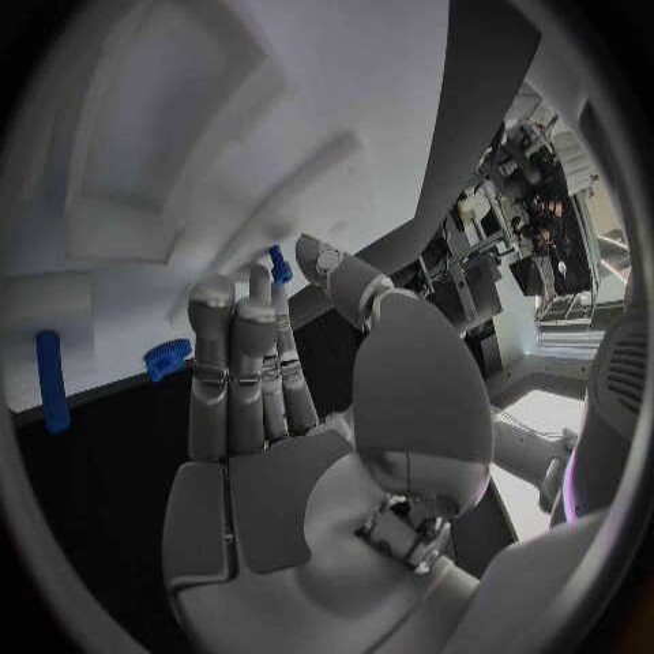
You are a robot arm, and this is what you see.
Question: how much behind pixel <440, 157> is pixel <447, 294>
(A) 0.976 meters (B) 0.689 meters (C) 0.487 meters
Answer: A

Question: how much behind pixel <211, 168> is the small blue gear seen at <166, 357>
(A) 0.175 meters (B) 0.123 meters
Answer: B

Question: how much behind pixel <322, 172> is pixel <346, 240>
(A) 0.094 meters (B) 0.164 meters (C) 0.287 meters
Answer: A

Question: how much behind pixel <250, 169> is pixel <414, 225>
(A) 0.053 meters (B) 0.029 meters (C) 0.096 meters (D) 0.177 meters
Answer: D

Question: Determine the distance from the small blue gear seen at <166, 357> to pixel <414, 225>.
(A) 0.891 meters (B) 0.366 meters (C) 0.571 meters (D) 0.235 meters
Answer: B

